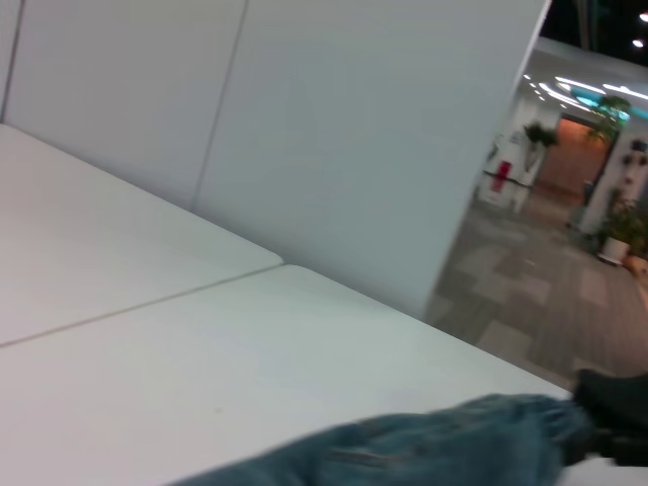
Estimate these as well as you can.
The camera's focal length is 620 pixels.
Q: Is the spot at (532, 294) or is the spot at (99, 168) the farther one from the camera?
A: spot at (532, 294)
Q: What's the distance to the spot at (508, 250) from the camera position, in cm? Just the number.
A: 472.3
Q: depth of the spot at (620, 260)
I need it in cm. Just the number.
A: 541.5
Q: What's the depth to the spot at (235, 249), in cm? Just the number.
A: 83.6
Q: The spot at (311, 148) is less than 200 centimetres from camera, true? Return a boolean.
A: True
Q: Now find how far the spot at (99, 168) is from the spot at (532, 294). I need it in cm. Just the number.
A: 325.3
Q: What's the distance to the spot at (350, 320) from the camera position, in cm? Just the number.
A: 72.0
